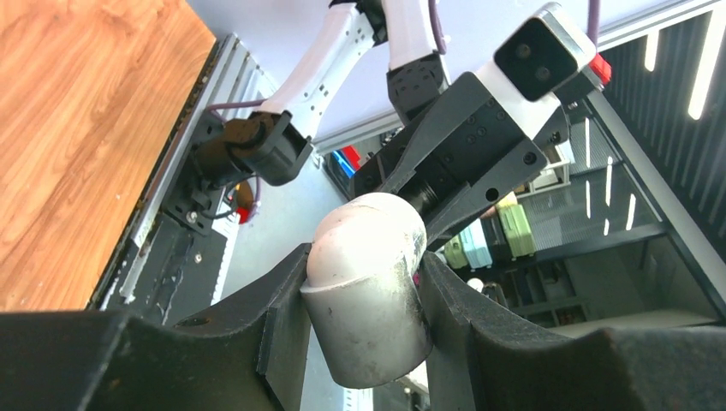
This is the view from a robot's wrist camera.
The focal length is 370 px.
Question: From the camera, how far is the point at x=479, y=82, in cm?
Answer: Around 21.7 cm.

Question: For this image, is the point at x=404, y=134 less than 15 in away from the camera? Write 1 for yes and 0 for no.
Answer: 1

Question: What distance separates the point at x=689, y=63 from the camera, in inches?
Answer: 117.4 in or so.

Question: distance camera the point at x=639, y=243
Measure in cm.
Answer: Close to 368.7 cm.

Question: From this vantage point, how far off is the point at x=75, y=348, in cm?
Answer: The point at x=75, y=348 sits about 3.3 cm away.

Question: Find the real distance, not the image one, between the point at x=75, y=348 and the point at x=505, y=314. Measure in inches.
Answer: The distance is about 3.0 in.

